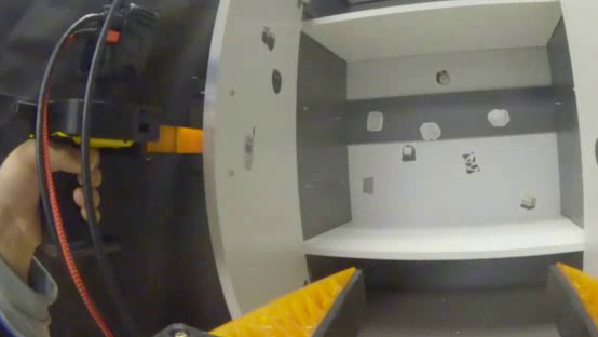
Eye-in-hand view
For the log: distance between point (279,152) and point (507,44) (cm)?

51.9 centimetres

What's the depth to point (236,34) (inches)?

15.2 inches

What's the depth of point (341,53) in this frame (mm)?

694 millimetres

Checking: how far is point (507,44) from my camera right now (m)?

0.567 metres

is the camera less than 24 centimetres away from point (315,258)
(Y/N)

N

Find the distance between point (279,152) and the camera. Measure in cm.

49.8 centimetres

